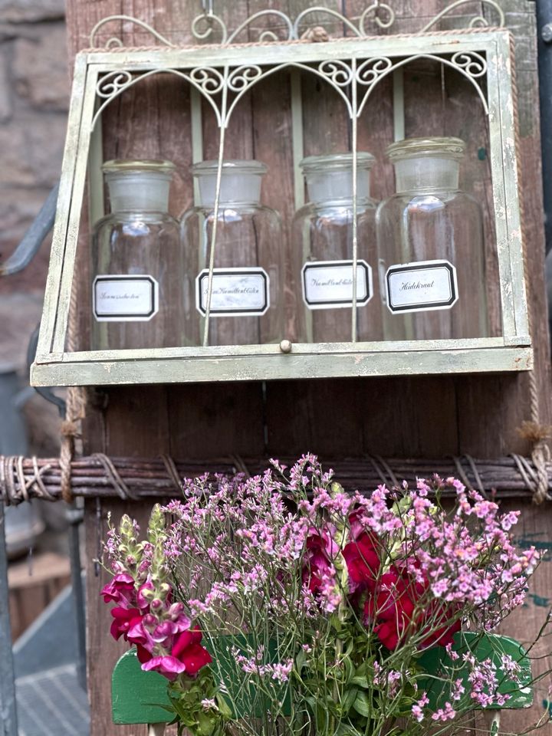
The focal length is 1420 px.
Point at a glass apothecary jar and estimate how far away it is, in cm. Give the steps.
Location: (432, 245)
Endpoints: (424, 138), (436, 339)
Size in pixels = sqrt((436 - 424)**2 + (339 - 138)**2) = 201 px
Real size ~ 16.7 cm
Depth = focal length * real size / size in pixels = 1420 * 16.7 / 201 = 118.0 cm
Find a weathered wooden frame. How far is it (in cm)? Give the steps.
Location: (242, 75)
Endpoints: (54, 248), (514, 171)
Size in pixels = sqrt((514 - 54)**2 + (248 - 171)**2) = 466 px
Real size ~ 38.1 cm
Depth = focal length * real size / size in pixels = 1420 * 38.1 / 466 = 116.1 cm
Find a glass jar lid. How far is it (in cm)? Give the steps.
Location: (427, 149)
Endpoints: (386, 150), (465, 147)
Size in pixels = sqrt((465 - 386)**2 + (150 - 147)**2) = 79 px
Real size ~ 6.6 cm
Depth = focal length * real size / size in pixels = 1420 * 6.6 / 79 = 118.6 cm
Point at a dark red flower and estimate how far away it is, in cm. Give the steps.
Location: (407, 612)
Endpoints: (369, 594), (453, 635)
Size in pixels = sqrt((453 - 369)**2 + (635 - 594)**2) = 93 px
Real size ~ 6.6 cm
Depth = focal length * real size / size in pixels = 1420 * 6.6 / 93 = 100.8 cm
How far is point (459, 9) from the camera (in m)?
1.276
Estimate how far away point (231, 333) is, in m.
1.207
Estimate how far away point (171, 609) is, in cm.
100.5
